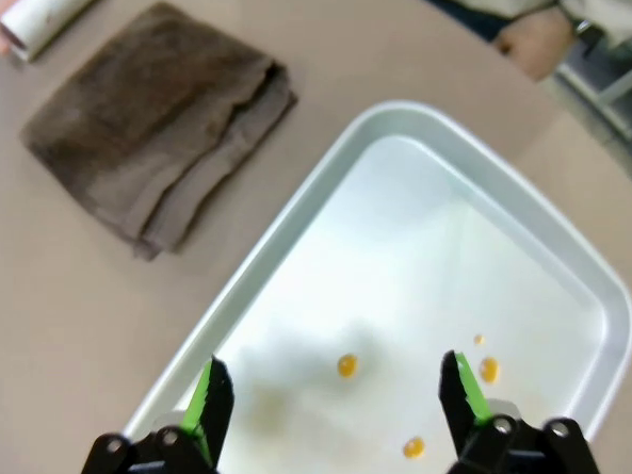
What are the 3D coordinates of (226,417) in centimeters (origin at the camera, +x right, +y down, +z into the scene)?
(-3.1, 6.1, 12.0)

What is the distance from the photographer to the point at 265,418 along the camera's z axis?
0.231 metres

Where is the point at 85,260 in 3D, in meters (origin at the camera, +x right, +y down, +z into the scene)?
(-0.161, 0.015, 0.240)

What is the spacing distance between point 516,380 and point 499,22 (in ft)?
1.270

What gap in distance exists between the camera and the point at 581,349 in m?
0.262

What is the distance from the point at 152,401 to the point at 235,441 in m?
0.062

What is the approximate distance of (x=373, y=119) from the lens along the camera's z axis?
253mm

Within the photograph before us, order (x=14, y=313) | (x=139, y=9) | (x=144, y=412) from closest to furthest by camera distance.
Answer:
1. (x=144, y=412)
2. (x=14, y=313)
3. (x=139, y=9)

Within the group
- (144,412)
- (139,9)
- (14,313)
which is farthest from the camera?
(139,9)

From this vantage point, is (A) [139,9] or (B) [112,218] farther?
(A) [139,9]

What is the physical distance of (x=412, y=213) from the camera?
0.873 ft

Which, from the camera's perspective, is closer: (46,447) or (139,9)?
(46,447)

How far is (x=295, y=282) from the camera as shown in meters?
0.248

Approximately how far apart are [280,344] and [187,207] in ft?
0.340

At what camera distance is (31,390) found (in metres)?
0.218

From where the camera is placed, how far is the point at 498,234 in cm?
27.1

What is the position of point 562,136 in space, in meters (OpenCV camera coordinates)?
(0.223, -0.093, 0.297)

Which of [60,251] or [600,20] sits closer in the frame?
[60,251]

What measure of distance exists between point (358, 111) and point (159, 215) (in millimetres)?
160

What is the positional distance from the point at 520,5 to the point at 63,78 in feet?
1.534

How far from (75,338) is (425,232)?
0.258m

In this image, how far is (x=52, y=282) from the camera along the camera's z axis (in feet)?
0.771

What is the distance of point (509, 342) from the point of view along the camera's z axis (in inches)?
10.13
